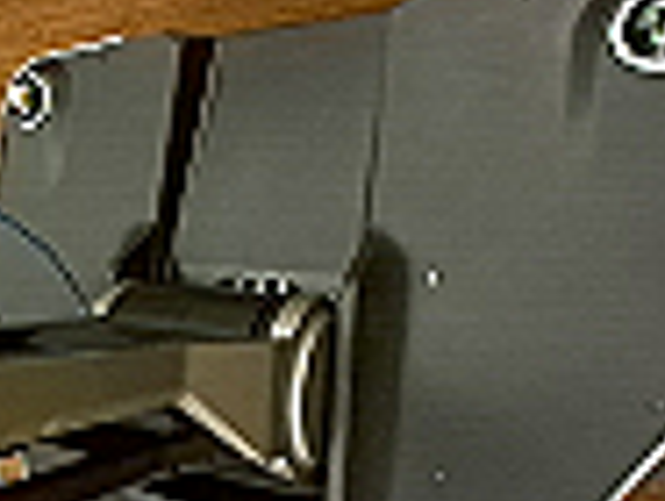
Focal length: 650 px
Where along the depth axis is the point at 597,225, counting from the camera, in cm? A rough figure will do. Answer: Looks like 43 centimeters.
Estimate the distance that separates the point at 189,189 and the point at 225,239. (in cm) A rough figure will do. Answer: ~6 centimeters
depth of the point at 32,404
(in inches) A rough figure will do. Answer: That's 9 inches.
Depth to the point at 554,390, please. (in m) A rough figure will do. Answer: Approximately 0.43 meters.
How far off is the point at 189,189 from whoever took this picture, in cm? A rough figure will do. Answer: Around 58 centimeters.
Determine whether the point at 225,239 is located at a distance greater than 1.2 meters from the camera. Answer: Nope
